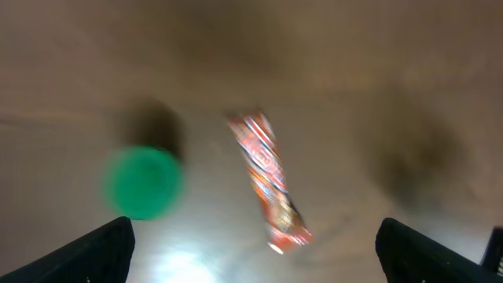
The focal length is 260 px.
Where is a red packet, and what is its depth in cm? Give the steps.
Location: (288, 234)
Endpoints: (243, 114), (292, 246)
Size in pixels = √((292 - 243)² + (246 - 114)²) = 141 px
True size ≈ 18.7 cm
Depth = focal length × true size / size in pixels = 260 × 18.7 / 141 = 34.5 cm
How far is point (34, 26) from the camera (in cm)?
27.0
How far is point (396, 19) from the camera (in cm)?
37.8
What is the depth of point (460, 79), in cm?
40.8
